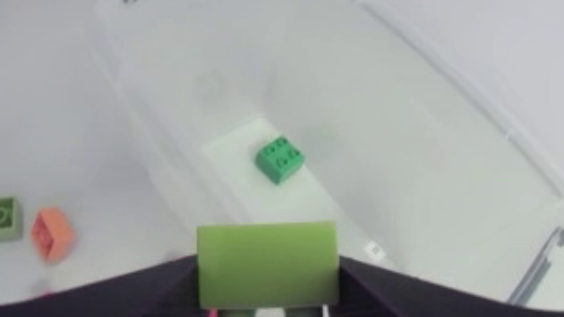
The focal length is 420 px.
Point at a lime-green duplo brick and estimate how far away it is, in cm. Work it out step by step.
Location: (268, 266)
Endpoints: (266, 225), (269, 307)
Span in the image = √((269 - 266)² + (307 - 225)²) = 82 px
Physical span ≈ 1.9 cm
Depth = focal length · physical span / span in the image = 420 · 1.9 / 82 = 9.7 cm
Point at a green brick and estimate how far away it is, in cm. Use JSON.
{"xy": [281, 158], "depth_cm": 37.8}
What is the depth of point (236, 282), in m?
0.092
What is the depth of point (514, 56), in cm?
44.4
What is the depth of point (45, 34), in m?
0.447
